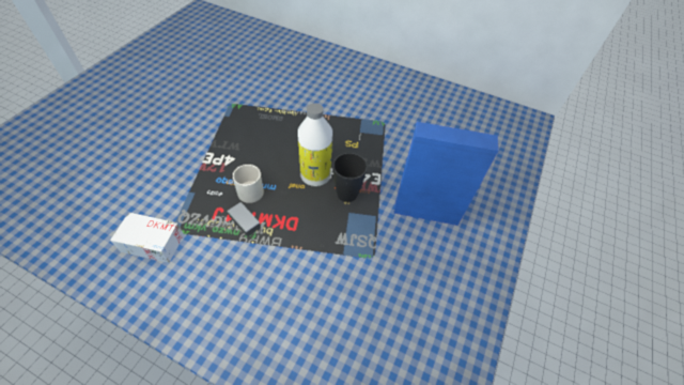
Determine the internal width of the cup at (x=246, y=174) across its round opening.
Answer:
5.0 centimetres
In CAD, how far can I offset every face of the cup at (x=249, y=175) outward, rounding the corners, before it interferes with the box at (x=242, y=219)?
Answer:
1.5 centimetres
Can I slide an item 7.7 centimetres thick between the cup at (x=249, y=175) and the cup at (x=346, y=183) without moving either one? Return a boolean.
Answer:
true
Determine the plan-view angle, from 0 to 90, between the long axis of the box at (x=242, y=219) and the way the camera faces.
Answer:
47 degrees
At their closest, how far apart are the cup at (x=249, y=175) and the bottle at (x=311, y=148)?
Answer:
8.5 centimetres
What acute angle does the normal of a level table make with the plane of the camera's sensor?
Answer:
53 degrees
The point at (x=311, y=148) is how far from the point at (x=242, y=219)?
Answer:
19.2 centimetres
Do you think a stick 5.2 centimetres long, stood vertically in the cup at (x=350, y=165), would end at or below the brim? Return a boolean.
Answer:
true
